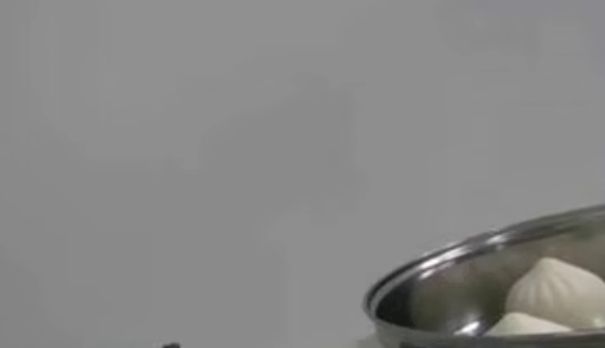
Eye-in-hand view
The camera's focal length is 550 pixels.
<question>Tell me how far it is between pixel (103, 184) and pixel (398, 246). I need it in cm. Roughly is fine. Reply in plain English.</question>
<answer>As the crow flies, pixel (103, 184) to pixel (398, 246) is 36 cm.</answer>
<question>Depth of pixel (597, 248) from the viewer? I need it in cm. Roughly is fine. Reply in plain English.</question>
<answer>From where the picture was taken, pixel (597, 248) is about 48 cm away.</answer>
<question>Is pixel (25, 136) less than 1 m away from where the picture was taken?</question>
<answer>Yes</answer>
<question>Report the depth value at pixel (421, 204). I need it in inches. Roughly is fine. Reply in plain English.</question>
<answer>The distance from the camera to pixel (421, 204) is 27 in.</answer>
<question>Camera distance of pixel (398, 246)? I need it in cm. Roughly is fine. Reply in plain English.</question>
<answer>In this image, the depth of pixel (398, 246) is roughly 67 cm.</answer>
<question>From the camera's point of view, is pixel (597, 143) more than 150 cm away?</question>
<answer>No</answer>
